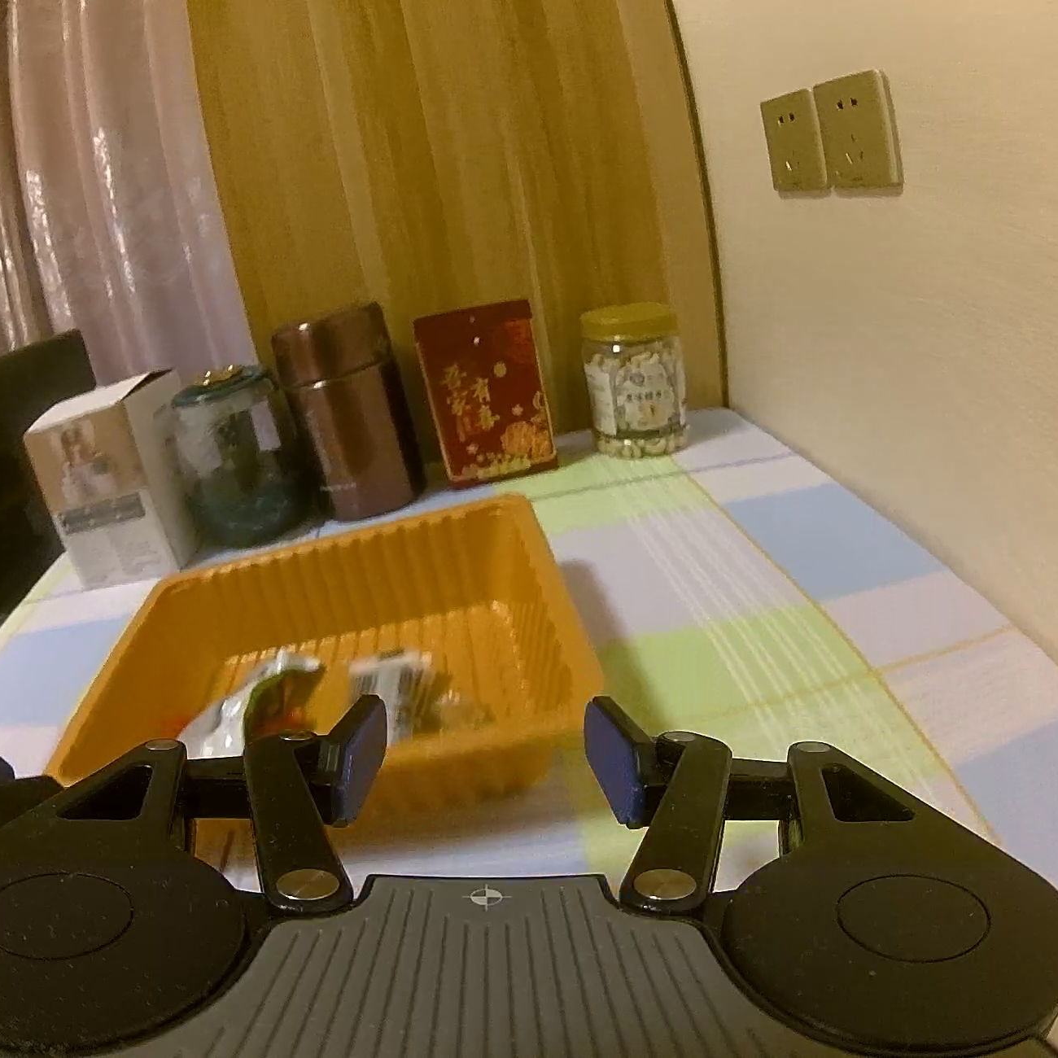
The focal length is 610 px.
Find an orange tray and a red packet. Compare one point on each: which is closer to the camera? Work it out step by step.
Orange tray: pixel (466, 585), depth ≈ 40.0 cm
Red packet: pixel (479, 365), depth ≈ 52.1 cm
Comparison: 40.0 < 52.1
Answer: orange tray
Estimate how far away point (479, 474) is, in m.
0.571
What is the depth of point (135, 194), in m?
1.111
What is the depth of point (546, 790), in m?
0.266
